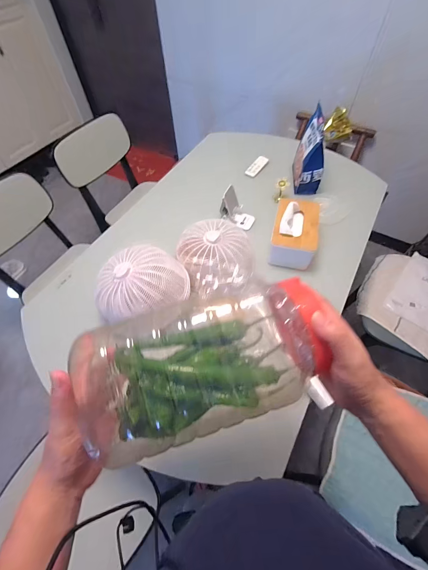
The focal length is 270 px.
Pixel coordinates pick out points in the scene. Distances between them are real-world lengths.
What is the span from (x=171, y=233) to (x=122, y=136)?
727 millimetres

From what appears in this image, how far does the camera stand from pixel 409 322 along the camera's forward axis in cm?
103.8

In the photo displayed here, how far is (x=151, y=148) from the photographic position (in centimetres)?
246.8

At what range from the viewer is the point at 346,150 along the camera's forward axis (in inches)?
57.16

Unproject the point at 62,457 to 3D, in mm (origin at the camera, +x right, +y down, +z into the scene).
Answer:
(-144, 165, 253)

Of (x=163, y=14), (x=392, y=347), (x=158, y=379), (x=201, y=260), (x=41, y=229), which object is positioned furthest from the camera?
(x=41, y=229)

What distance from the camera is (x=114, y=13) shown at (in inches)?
75.00

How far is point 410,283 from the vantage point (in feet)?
3.709

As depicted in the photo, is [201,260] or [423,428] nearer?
[423,428]

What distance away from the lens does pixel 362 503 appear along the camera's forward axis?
0.723m

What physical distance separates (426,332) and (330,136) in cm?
103.9

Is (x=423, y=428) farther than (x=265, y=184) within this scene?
No

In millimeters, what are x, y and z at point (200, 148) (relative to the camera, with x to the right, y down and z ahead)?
(-53, -551, 1068)

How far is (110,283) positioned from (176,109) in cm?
192.6

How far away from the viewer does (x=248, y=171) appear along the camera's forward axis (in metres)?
1.091

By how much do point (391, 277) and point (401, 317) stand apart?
18.0 cm

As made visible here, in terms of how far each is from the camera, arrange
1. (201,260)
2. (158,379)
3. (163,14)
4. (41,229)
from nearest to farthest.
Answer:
(158,379)
(201,260)
(163,14)
(41,229)

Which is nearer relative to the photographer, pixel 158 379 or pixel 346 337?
pixel 346 337

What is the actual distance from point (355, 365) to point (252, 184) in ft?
3.065

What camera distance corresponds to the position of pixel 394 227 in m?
1.846

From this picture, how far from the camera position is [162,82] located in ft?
6.919

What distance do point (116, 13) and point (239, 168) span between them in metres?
1.848

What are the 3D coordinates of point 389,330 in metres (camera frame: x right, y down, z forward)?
(0.670, 0.176, 1.017)
